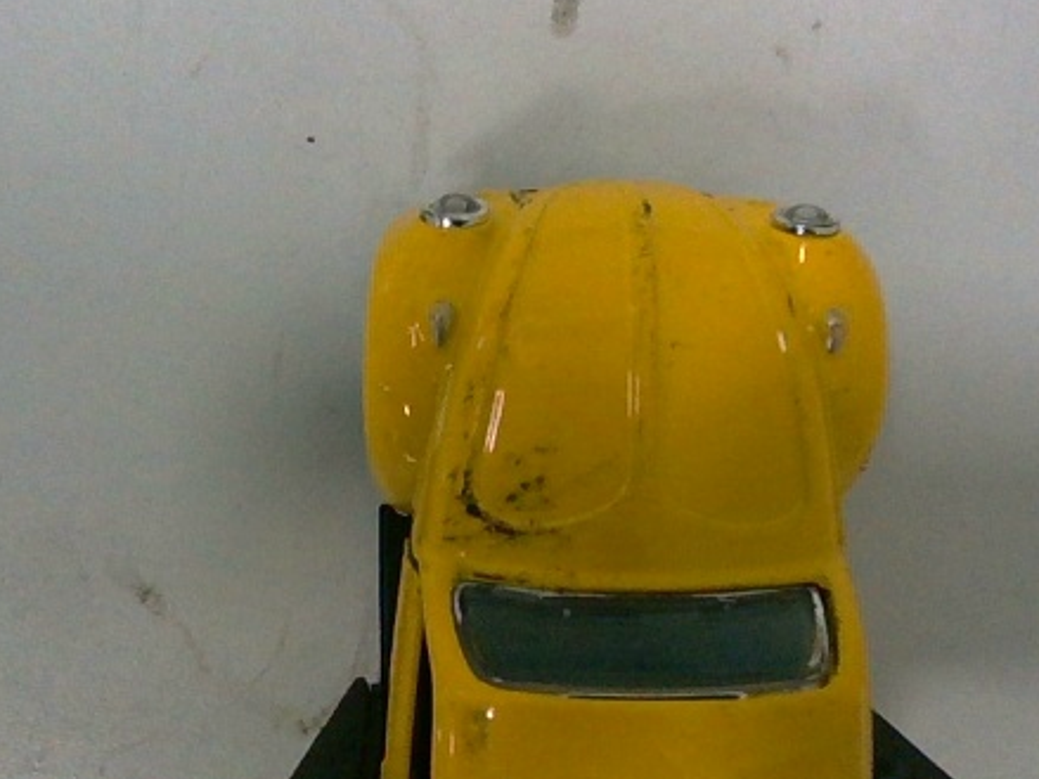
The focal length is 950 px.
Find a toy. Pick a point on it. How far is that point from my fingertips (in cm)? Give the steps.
Where the fingertips would meet: at (548, 696), depth ≈ 10.0 cm
Toy: at (623, 380), depth ≈ 7.5 cm
Forward = object depth − fingertip depth = 7.5 − 10.0 = -2.5 cm
Right of the fingertips ≈ 0.4 cm
Down from the fingertips ≈ -3.1 cm
Distance = √(forward² + right² + down²) = √((-2.5)² + 0.4² + (-3.1)²) = 4.0 cm
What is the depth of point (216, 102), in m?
0.097
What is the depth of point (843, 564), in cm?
7.9
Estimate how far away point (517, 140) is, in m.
0.101
